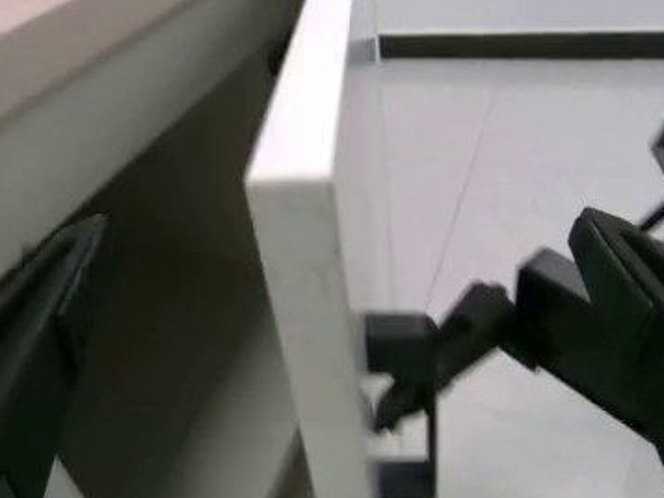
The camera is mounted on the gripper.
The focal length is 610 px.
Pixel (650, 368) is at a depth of 11 cm.
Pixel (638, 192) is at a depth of 125 cm.
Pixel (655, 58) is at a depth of 158 cm.
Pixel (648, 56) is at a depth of 157 cm.
